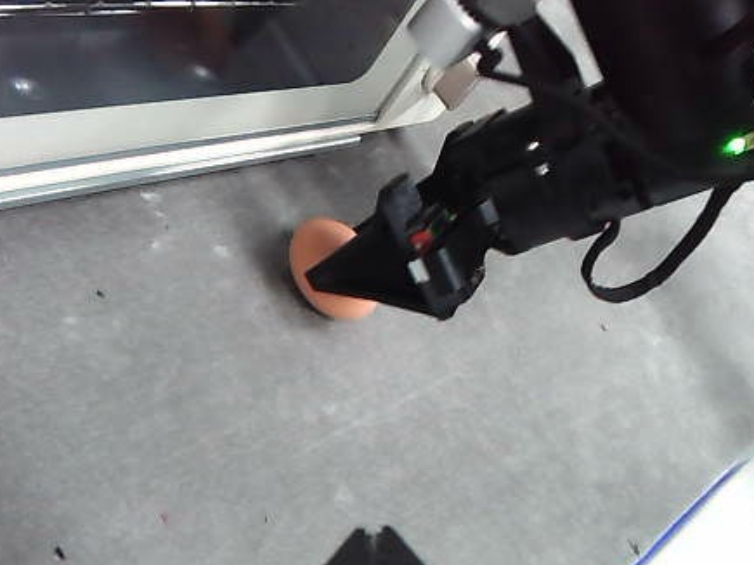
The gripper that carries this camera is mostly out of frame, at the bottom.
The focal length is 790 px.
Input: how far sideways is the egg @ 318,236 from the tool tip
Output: Estimate: 0.031 m left.
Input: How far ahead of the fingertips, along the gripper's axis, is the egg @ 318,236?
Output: 0.304 m along the approach axis.
